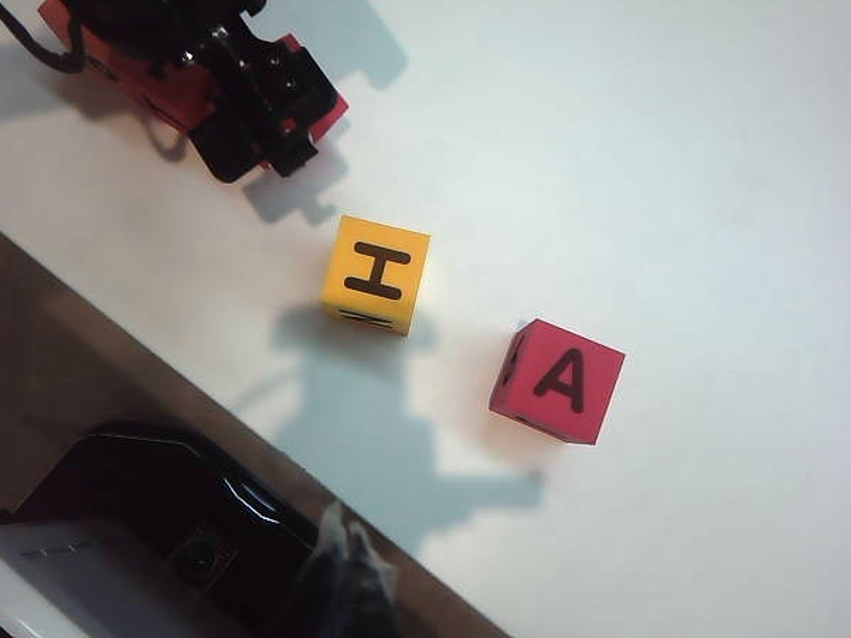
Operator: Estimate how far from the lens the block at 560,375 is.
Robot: 33.6 cm.
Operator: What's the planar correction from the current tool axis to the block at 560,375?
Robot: Right 8.5 cm, down 12.9 cm.
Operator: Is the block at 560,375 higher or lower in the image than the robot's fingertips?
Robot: Higher.
